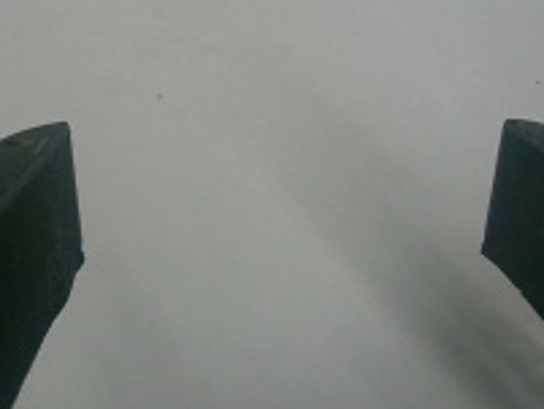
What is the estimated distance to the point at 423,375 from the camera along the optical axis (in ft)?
0.447

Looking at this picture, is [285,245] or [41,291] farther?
[285,245]

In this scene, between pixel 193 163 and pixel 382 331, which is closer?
pixel 382 331

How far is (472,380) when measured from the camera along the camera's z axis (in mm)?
133

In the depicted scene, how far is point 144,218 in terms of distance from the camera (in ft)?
0.572

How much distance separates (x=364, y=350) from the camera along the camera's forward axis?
14.2 centimetres

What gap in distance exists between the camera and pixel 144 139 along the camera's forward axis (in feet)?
0.608

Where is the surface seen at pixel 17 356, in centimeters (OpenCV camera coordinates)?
(-3.5, 2.1, 8.0)

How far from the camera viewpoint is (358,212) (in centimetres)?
15.5

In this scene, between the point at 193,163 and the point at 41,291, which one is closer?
the point at 41,291

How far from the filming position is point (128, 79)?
0.646 ft

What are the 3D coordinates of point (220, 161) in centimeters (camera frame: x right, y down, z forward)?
(-1.5, -1.3, 17.4)

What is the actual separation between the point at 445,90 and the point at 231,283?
0.078 m

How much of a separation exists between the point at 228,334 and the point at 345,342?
3.0 centimetres

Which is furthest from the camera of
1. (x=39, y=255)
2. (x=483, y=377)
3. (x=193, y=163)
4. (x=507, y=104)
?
(x=193, y=163)

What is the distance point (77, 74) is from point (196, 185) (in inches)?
2.78

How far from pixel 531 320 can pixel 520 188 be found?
0.048 m

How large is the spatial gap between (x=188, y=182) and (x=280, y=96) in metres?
0.038

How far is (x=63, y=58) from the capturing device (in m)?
0.211

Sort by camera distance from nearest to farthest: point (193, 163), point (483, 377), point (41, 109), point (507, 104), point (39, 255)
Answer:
point (39, 255), point (483, 377), point (507, 104), point (193, 163), point (41, 109)

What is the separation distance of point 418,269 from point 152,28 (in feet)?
0.405

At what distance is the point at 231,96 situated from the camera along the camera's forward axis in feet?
0.594

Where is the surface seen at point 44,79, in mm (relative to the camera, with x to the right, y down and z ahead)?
(-84, -46, 210)
